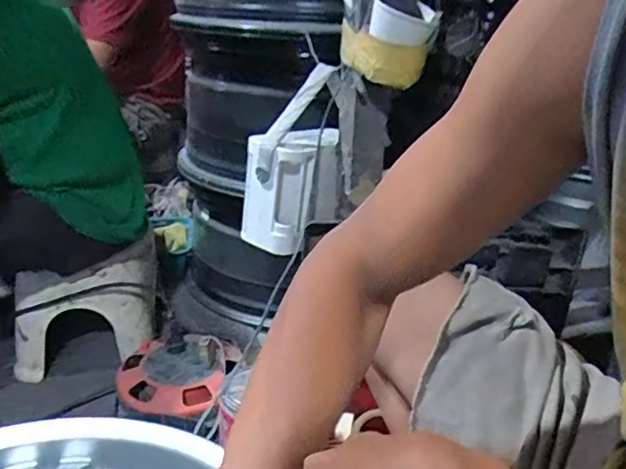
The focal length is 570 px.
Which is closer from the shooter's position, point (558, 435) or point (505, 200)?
point (505, 200)

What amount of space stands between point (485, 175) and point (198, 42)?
0.758 meters

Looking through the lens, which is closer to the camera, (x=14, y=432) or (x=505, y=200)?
(x=505, y=200)

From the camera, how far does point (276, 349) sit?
0.384m

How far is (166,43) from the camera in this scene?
1.503 m

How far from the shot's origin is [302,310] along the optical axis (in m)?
0.395

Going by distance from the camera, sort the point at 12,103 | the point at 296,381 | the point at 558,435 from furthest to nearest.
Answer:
the point at 12,103, the point at 558,435, the point at 296,381

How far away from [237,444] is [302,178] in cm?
46.5

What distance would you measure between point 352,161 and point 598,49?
0.545m

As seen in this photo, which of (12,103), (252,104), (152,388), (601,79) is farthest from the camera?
(252,104)

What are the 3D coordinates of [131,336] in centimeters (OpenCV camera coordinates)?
(-30.9, 17.3, 97.2)

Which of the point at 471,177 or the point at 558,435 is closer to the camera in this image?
the point at 471,177

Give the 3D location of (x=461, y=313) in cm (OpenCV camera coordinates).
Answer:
(13.9, 7.4, 53.5)

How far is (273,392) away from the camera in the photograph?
1.232ft

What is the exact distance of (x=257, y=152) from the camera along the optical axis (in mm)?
784

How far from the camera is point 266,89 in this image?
104.7 cm

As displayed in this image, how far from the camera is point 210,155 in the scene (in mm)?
1062

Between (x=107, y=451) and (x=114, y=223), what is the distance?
0.381 m

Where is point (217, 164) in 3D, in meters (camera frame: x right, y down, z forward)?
(-0.177, -0.129, 1.055)

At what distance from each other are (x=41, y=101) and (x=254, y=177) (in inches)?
11.86

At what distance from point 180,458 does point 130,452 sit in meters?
0.052

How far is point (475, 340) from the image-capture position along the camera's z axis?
520mm

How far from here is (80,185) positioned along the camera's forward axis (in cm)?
79.6
